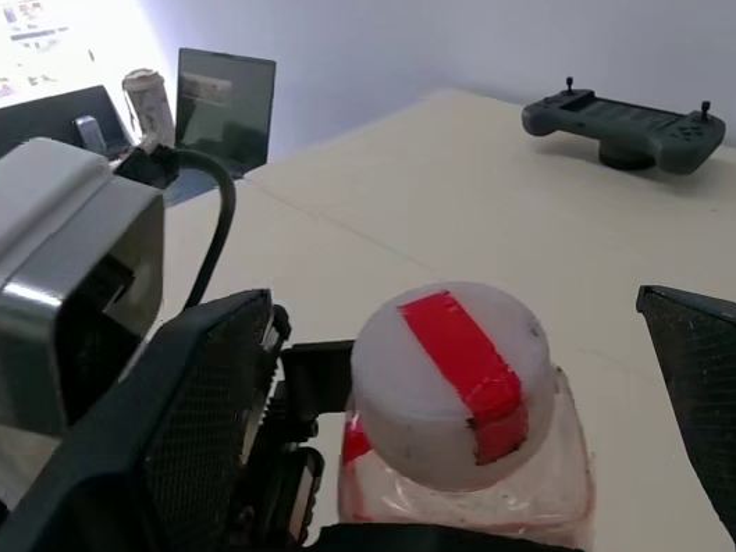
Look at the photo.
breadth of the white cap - 3.4 cm
